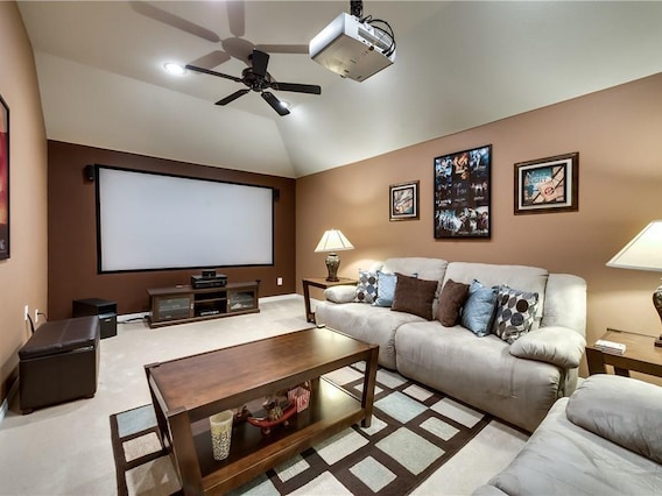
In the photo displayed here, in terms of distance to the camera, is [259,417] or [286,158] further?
[286,158]

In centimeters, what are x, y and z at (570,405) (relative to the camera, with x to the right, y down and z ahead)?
(102, 67, 130)

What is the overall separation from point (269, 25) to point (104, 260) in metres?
3.62

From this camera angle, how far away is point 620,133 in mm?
2261

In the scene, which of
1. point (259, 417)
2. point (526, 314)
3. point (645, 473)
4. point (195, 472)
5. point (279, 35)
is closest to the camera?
point (645, 473)

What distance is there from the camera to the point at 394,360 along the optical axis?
2.61 m

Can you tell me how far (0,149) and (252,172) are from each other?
3533 millimetres

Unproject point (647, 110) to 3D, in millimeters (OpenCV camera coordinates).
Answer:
(2230, -973, 2147)

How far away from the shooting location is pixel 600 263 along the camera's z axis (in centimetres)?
237

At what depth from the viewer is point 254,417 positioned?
69.2 inches

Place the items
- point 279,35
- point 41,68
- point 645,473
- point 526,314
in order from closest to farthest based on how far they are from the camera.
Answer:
point 645,473
point 526,314
point 279,35
point 41,68

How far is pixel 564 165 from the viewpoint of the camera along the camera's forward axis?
2.54 m

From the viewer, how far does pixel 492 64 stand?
2.55m

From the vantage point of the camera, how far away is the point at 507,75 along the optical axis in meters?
2.57

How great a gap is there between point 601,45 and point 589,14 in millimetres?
253

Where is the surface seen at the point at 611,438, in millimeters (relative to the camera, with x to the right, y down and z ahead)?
(1038, 705, 1129)

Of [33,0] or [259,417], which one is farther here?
[33,0]

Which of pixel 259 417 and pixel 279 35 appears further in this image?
pixel 279 35

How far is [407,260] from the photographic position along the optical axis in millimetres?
3510

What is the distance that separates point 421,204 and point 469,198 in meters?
0.61

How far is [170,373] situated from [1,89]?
2.27 metres

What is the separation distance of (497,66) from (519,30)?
0.31 m

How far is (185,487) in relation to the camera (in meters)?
1.25
